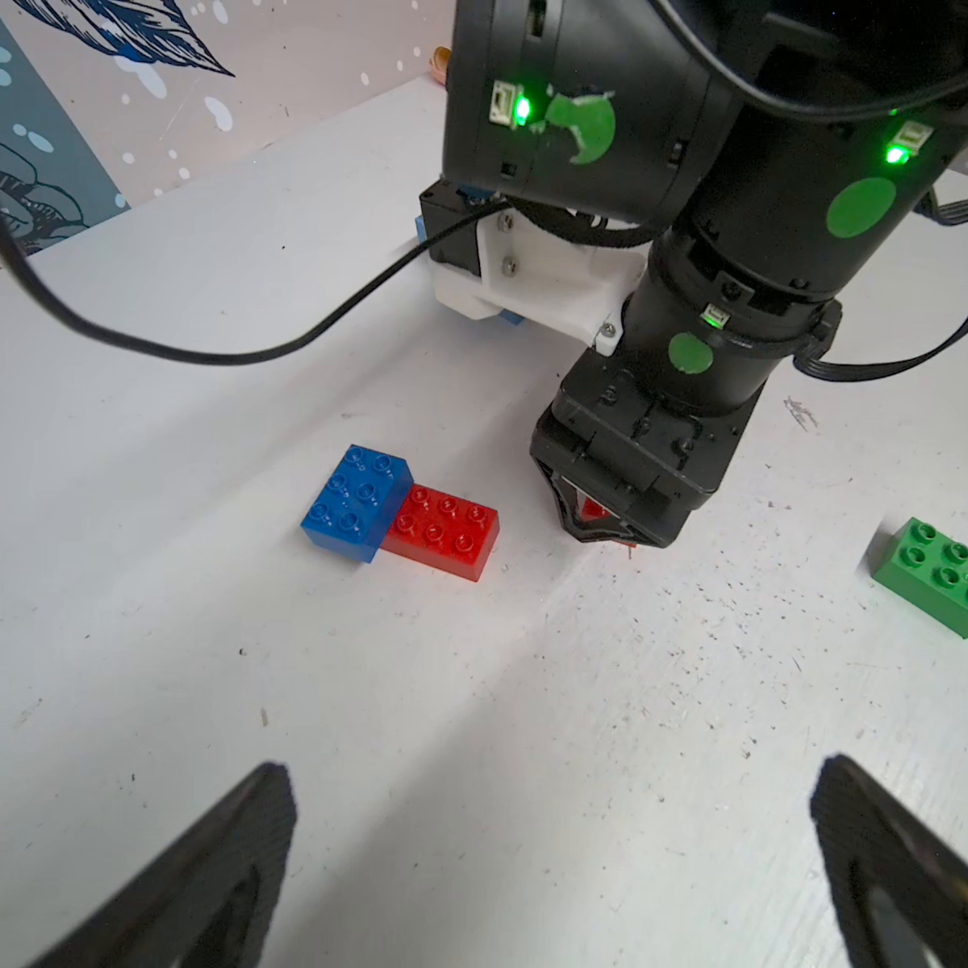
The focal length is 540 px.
Q: Is the breadth of the joined blue brick at [349, 519] smaller than 2.6 inches? Return a boolean.
A: true
Q: What's the distance to the joined blue brick at [349, 519] from the camera position?
A: 10.2 inches
Q: gripper aperture needed for the red lego brick at [446, 529]?
A: 1.4 inches
Q: I want to know how far the red lego brick at [446, 529] is from the camera.
A: 10.8 inches
Q: The red lego brick at [446, 529] and the joined blue brick at [349, 519]: distance?
A: 1.8 inches
